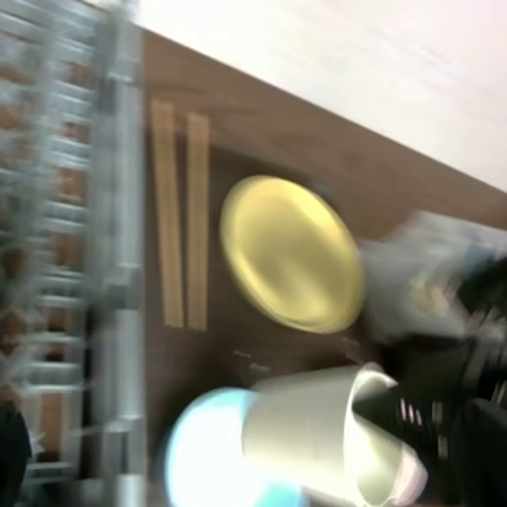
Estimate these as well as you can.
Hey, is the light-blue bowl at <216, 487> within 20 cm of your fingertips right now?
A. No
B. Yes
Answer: A
